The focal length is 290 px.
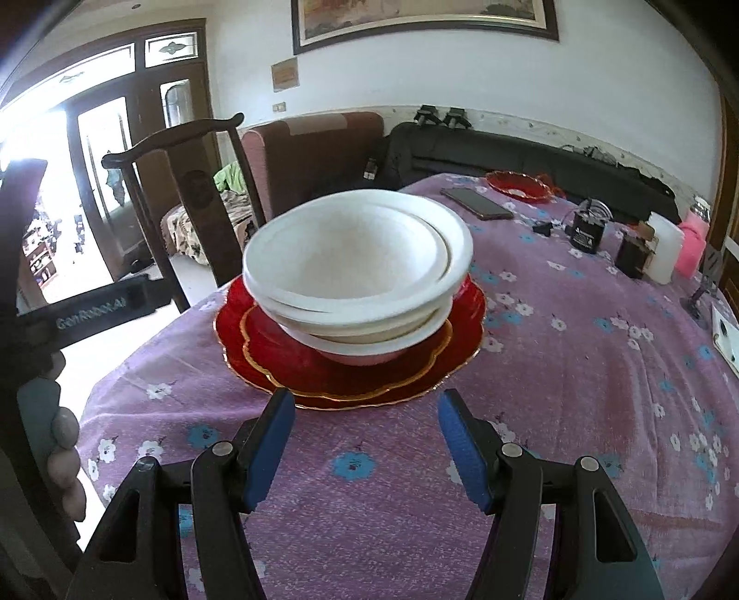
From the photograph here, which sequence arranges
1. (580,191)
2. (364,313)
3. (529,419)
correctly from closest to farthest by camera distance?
(364,313) < (529,419) < (580,191)

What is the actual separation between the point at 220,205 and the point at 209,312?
55.7 centimetres

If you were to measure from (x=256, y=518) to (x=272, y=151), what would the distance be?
1324mm

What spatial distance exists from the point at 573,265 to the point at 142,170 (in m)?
3.221

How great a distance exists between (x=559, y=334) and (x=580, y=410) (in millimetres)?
86

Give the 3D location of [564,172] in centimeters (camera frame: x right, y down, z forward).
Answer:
(102.1, -75.4, 104.6)

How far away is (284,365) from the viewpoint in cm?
18.5

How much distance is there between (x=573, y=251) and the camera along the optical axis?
0.354 meters

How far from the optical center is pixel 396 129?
1433mm

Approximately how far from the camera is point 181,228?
1833 mm

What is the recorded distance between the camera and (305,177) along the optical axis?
130.3cm

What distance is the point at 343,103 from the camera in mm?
1656

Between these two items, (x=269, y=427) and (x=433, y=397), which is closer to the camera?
(x=269, y=427)

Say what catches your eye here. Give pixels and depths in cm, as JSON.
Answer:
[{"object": "small red dish", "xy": [520, 185], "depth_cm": 57.6}, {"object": "purple flowered tablecloth", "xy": [554, 393], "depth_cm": 18.2}, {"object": "dark phone", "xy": [476, 203], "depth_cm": 47.8}]

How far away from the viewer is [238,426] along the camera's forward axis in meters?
0.167

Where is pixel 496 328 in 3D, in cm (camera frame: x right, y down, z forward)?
(12.0, 0.9, 24.0)

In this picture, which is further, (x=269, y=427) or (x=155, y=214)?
(x=155, y=214)

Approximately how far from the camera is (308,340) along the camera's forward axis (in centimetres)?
16.2
